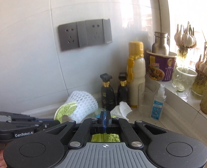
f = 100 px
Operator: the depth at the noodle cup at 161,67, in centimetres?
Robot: The range from the camera to the noodle cup at 161,67 is 33.0 centimetres.
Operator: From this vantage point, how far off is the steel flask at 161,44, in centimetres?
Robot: The steel flask at 161,44 is at a depth of 33.4 centimetres.
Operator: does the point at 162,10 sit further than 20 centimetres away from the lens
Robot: Yes.
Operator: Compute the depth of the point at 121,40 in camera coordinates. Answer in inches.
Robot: Measured from the camera, the point at 121,40 is 14.3 inches away.
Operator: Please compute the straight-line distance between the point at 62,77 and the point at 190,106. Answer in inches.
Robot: From the point at 62,77 to the point at 190,106 it is 16.7 inches.
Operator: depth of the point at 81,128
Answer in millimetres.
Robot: The point at 81,128 is at a depth of 73 millimetres.
